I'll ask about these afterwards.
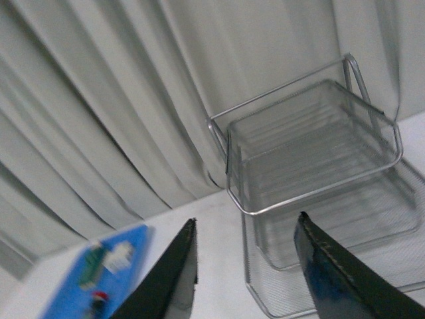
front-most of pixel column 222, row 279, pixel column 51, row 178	Pixel column 222, row 279.
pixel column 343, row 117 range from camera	64.8 cm.
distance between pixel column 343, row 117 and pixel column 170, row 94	42.0 cm.
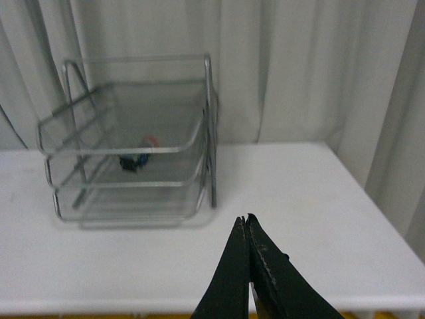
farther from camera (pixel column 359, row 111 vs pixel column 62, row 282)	Pixel column 359, row 111.
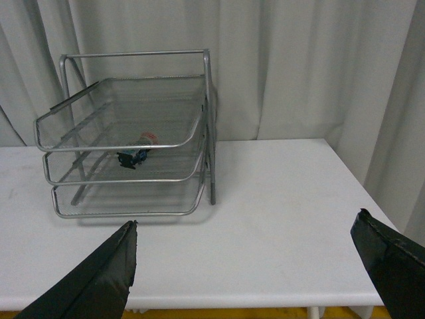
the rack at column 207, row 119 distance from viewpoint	48.4 cm.
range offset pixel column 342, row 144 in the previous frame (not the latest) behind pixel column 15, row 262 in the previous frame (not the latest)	28.5 cm.
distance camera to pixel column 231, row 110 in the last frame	67.7 cm.
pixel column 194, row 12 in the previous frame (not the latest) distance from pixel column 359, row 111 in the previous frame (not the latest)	44.1 cm.
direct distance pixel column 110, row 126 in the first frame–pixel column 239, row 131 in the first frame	31.3 cm.
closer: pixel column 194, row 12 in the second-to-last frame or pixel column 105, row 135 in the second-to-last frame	Pixel column 194, row 12 in the second-to-last frame.
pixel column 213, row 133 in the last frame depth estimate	53.9 cm.
